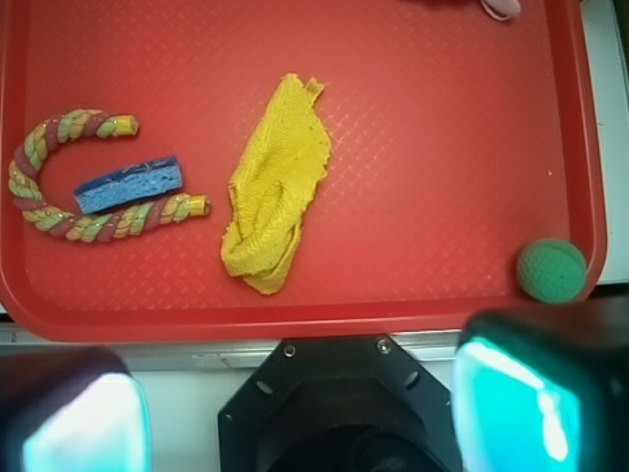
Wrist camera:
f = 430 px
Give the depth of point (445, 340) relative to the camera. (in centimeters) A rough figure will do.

Around 29 centimeters.

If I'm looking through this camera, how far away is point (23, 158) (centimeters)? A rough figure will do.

Around 28 centimeters.

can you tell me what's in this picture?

a gripper's view looking down at a tray holding a crumpled yellow cloth, a curved twisted rope-like item, a blue block and a green ball, with part of something pink at the top edge.

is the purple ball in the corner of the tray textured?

the ball in the corner is actually green, and it does look textured.

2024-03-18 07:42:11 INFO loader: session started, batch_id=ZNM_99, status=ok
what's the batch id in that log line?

the batch id is ZNM_99.

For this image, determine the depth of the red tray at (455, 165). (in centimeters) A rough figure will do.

Around 30 centimeters.

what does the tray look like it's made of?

it looks like it's made of plastic with a textured surface.

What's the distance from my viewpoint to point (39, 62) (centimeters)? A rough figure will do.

Around 29 centimeters.

